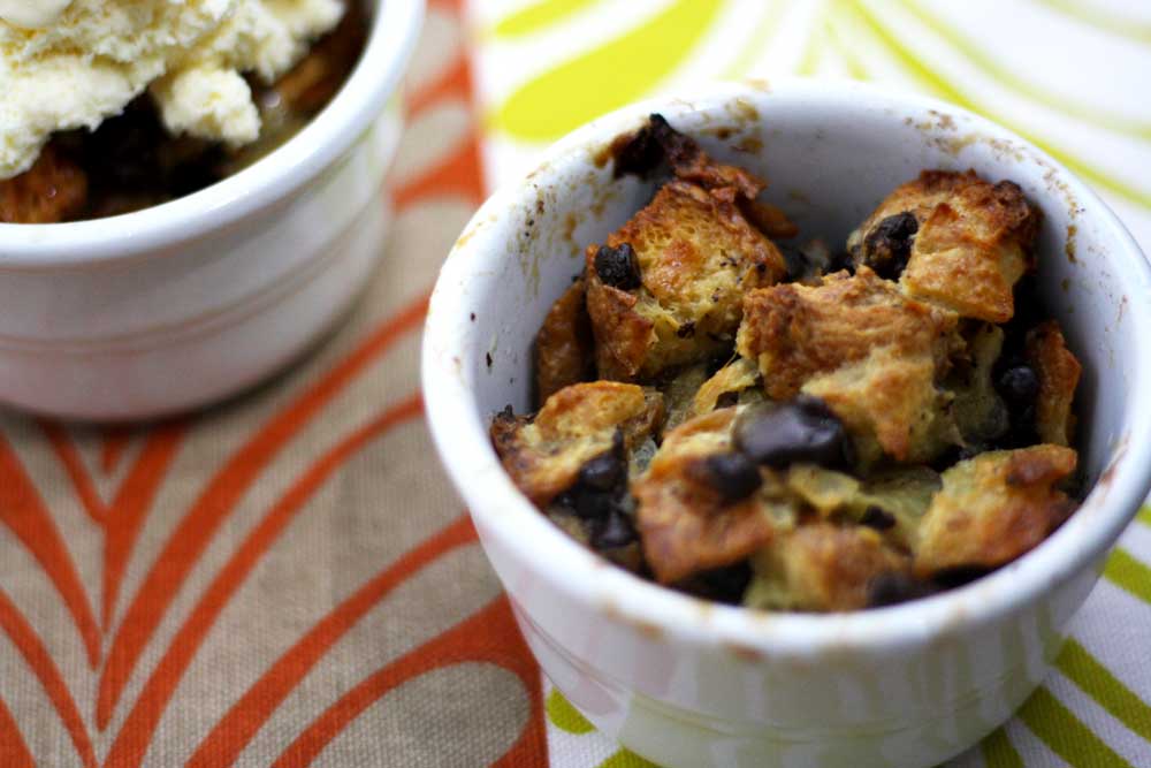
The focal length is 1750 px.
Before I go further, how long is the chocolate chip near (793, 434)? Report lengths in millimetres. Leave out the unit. 13
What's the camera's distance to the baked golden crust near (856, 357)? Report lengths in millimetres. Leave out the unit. 214
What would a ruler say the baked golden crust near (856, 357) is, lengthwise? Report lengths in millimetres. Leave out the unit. 30
